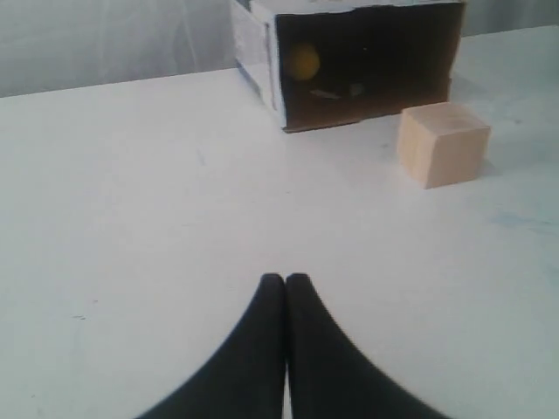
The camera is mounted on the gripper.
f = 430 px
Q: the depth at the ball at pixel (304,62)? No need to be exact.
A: Looks like 19 in.
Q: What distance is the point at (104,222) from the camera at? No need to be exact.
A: Close to 15 in.
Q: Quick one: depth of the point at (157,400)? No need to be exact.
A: Close to 10 in.
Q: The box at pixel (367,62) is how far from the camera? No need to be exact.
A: Maybe 21 in.
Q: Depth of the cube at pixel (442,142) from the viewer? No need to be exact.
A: 16 in.
